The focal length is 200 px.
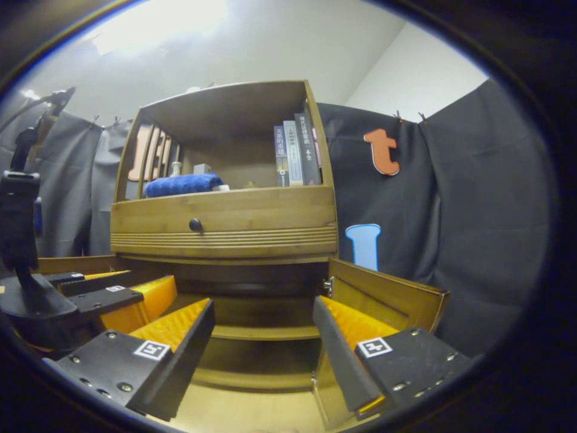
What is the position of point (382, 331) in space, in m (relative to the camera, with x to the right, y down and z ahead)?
(0.058, 0.074, 0.085)

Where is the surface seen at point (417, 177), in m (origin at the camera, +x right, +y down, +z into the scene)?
(0.638, -0.218, 0.776)

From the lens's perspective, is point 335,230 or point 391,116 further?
point 391,116

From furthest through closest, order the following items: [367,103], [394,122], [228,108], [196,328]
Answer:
[367,103], [394,122], [228,108], [196,328]

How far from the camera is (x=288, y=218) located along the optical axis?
1.106 ft

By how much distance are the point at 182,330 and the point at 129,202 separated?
1.316ft

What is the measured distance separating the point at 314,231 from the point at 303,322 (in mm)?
279

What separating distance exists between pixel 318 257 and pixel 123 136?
42.96 inches

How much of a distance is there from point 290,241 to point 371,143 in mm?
762

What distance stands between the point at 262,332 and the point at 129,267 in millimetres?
378

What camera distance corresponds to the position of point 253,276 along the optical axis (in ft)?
2.099

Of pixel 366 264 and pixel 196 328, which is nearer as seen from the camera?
pixel 196 328

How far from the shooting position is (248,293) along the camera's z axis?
623mm

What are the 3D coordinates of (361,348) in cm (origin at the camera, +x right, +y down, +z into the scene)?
(3.6, 6.7, 6.4)

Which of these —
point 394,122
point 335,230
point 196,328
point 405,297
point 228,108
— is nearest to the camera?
point 196,328

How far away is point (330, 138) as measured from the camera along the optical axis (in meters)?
0.808

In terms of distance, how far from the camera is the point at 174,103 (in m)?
0.474

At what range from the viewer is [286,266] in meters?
0.649

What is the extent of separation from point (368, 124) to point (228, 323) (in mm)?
1100

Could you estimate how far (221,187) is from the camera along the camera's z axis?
17.02 inches

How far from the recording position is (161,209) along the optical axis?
12.89 inches

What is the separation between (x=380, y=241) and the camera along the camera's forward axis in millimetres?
729

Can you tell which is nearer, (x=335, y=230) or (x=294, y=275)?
(x=335, y=230)
